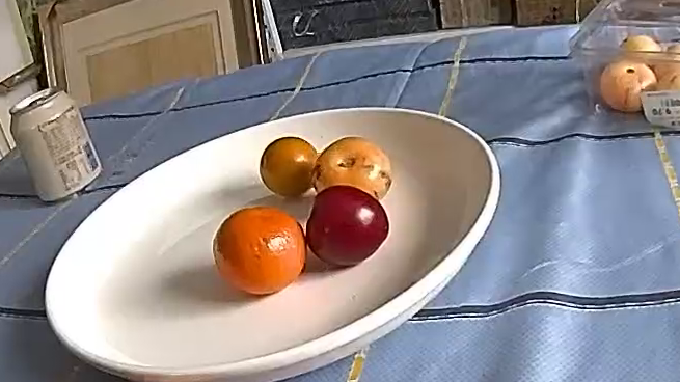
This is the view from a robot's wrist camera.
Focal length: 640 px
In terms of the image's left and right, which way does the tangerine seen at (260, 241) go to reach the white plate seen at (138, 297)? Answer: left
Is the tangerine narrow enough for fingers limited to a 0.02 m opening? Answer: No.
